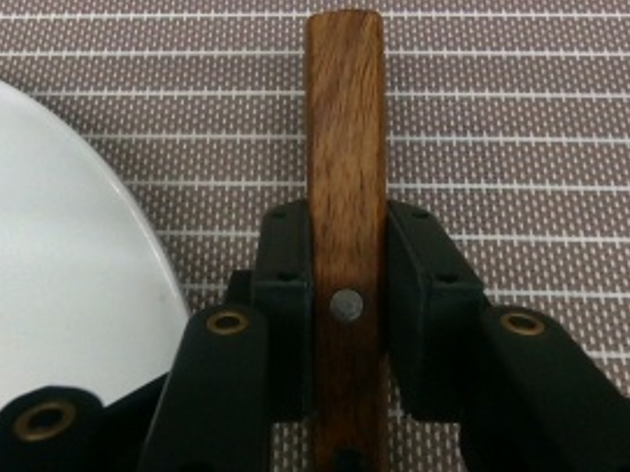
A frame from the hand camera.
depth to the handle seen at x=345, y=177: 8.8 centimetres
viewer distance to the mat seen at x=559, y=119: 12.7 centimetres
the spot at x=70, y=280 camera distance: 10.4 centimetres
